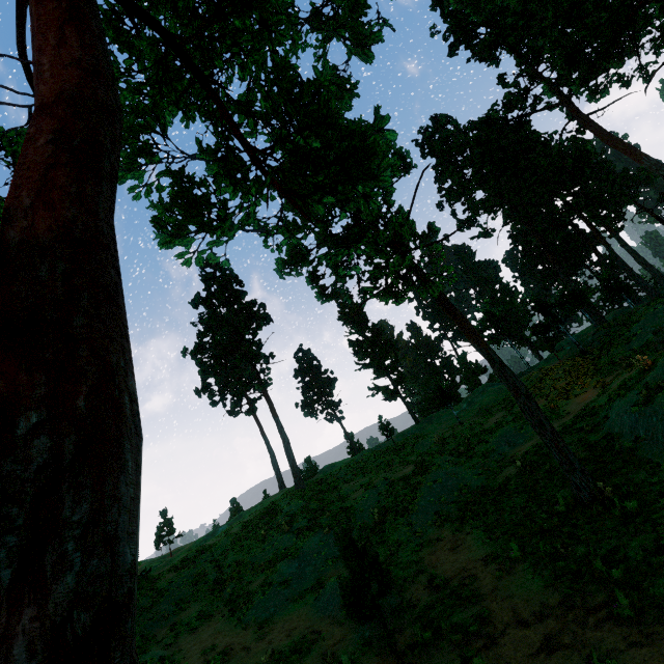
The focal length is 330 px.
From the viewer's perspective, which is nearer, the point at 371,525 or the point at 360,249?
the point at 360,249

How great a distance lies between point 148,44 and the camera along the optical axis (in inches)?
205

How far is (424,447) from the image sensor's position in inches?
1186

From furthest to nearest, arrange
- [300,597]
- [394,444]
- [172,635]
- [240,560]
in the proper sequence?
[394,444] → [240,560] → [172,635] → [300,597]

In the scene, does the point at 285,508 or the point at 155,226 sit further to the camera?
the point at 285,508

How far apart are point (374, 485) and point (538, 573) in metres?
15.3

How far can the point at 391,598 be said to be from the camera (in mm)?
12242

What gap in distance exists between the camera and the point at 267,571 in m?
19.7

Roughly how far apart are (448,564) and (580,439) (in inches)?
326

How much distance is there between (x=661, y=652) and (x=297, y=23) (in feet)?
58.2

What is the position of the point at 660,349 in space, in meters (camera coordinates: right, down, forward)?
(17.32, 0.90, 17.52)

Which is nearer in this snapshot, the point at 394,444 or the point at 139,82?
the point at 139,82

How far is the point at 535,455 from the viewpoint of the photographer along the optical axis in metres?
16.7

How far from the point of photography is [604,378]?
22.3 metres

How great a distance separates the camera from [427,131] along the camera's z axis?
48.3m

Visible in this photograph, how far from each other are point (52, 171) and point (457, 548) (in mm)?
16750

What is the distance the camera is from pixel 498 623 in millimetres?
8633

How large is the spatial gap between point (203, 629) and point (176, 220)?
69.0ft

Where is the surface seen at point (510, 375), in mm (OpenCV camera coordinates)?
(6671, 1605, 12375)

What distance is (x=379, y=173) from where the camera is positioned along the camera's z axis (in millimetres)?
4523

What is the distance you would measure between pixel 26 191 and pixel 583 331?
54.1 metres

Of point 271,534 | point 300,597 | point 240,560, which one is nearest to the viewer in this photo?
point 300,597

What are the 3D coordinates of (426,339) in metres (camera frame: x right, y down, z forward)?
(19.03, 1.56, 66.56)
